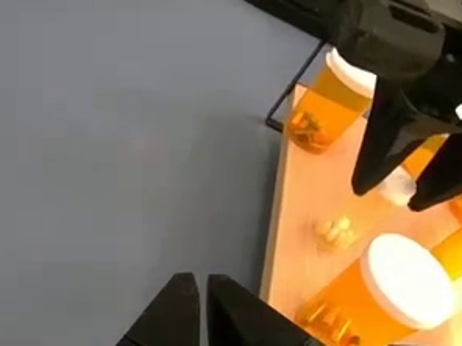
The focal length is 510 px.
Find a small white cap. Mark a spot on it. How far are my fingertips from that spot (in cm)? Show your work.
Where the fingertips would meet: pixel (215, 304), depth ≈ 10.9 cm
Small white cap: pixel (405, 275), depth ≈ 22.0 cm
Ahead = object depth − fingertip depth = 22.0 − 10.9 = 11.1 cm
Right of the fingertips ≈ 9.3 cm
Down from the fingertips ≈ 0.6 cm
Total distance = √(ahead² + right² + down²) = √(11.1² + 9.3² + 0.6²) = 14.5 cm
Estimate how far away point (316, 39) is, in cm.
56.9
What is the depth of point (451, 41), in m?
0.206
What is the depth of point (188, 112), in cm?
41.5
